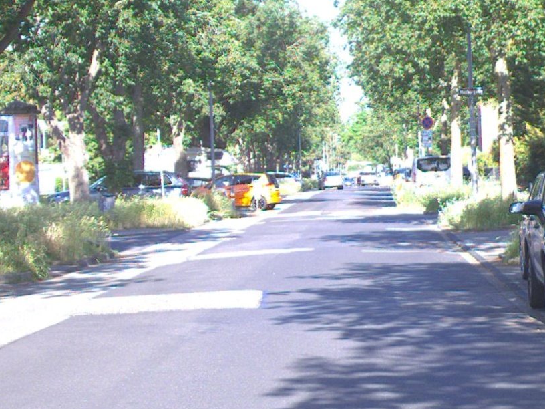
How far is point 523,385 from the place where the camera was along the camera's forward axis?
1582cm

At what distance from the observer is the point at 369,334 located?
67.0ft

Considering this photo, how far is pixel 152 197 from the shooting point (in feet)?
214

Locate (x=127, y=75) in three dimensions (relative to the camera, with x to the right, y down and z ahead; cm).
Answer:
(-425, -378, 6766)

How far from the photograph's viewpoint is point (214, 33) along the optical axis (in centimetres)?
7371

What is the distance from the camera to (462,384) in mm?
16094

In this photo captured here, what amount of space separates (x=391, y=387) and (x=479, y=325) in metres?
5.81

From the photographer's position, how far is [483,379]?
16332 mm

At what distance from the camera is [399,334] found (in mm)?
20429

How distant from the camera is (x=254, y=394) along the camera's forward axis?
15.3m

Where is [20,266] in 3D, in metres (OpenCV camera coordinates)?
(-3.90, 0.95, 35.74)

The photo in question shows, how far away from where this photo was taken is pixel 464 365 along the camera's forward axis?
57.8ft

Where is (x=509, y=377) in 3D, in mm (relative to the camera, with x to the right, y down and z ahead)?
(1738, 1258, 16703)
